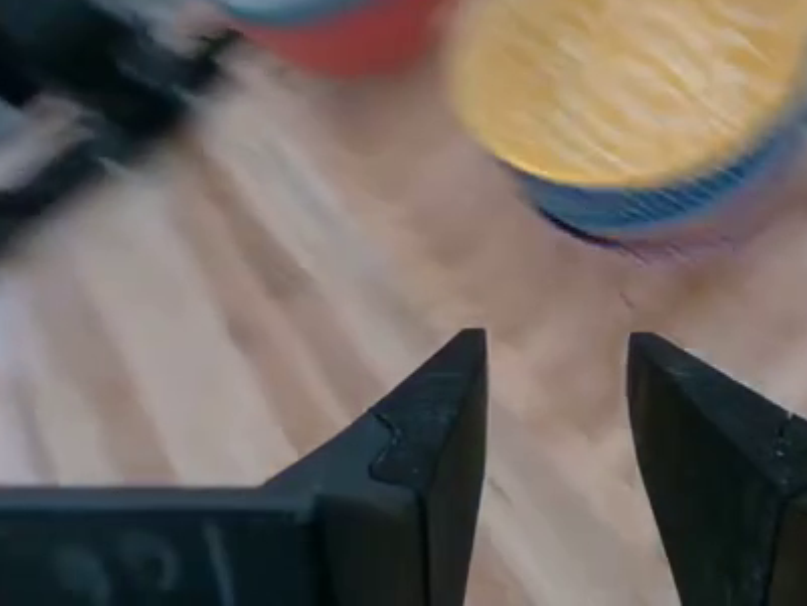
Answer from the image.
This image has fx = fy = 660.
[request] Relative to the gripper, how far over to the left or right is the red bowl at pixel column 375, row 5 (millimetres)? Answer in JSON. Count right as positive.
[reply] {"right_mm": -74}
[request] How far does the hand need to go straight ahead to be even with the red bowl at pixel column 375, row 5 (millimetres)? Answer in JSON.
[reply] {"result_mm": 249}
